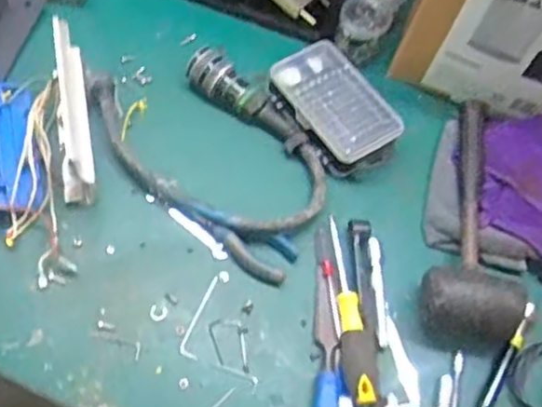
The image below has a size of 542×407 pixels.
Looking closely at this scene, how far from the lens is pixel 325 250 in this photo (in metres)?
0.75

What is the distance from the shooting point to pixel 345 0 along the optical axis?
83.1cm

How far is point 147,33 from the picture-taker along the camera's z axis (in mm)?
866

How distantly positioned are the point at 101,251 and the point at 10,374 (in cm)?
16.4

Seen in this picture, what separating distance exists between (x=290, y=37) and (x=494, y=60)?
25.7cm

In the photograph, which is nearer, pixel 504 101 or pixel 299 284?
pixel 299 284

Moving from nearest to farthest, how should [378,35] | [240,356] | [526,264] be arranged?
[240,356] < [526,264] < [378,35]

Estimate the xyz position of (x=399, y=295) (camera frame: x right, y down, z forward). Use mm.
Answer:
(138, 103, 750)

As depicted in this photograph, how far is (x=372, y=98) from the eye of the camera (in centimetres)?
79.4

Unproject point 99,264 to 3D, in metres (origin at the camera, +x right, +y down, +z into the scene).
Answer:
(-0.193, 0.068, 0.711)

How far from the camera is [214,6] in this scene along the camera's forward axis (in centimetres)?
90.5

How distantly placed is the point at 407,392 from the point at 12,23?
26.17 inches

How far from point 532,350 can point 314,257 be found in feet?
0.80

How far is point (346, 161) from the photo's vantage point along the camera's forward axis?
768 millimetres

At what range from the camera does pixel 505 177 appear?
79.1 cm

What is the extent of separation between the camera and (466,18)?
752 mm

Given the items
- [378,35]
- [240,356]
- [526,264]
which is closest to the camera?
[240,356]

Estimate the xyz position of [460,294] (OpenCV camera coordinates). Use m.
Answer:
(0.185, 0.092, 0.683)

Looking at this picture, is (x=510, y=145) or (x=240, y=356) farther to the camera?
(x=510, y=145)

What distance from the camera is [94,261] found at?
2.332ft

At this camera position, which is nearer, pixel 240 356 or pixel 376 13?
pixel 240 356

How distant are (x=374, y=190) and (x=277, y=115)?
0.15m

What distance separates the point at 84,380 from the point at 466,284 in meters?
0.40
